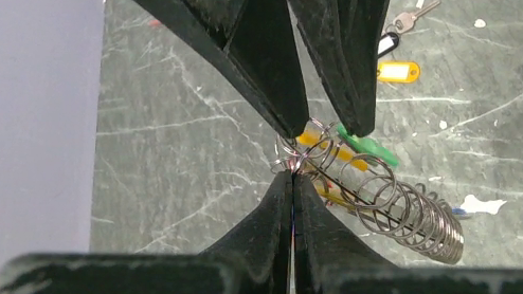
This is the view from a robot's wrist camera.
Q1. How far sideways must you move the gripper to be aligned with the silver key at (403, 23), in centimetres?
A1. 10.9 cm to the right.

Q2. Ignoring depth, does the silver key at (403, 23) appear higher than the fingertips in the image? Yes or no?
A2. Yes.

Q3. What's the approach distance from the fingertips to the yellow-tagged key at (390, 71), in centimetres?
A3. 25.4 cm.

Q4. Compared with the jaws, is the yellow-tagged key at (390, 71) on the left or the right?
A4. Right.

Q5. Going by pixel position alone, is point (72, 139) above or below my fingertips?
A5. Above.

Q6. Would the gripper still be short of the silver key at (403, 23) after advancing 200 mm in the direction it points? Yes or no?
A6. Yes.

